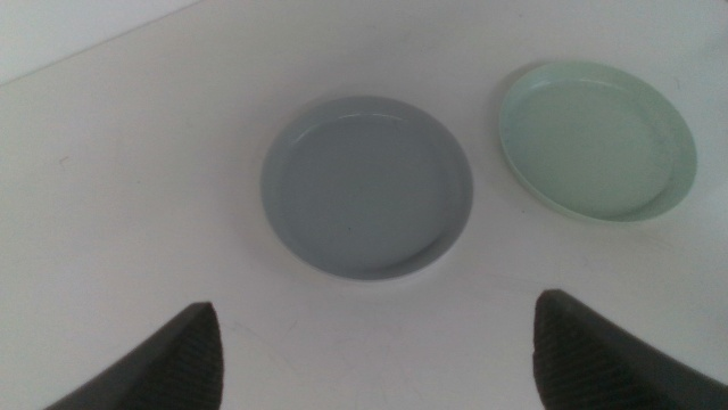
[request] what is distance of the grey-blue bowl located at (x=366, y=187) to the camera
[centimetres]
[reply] 49.1 centimetres or so.
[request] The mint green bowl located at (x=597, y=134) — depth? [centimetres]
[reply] The mint green bowl located at (x=597, y=134) sits about 53.2 centimetres away.
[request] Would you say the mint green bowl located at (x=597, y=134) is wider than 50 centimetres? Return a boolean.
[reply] False
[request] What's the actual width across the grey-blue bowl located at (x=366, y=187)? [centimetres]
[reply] It's about 19.4 centimetres across.
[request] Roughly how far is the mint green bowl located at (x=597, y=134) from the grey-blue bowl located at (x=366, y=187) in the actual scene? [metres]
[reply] Approximately 0.247 metres.
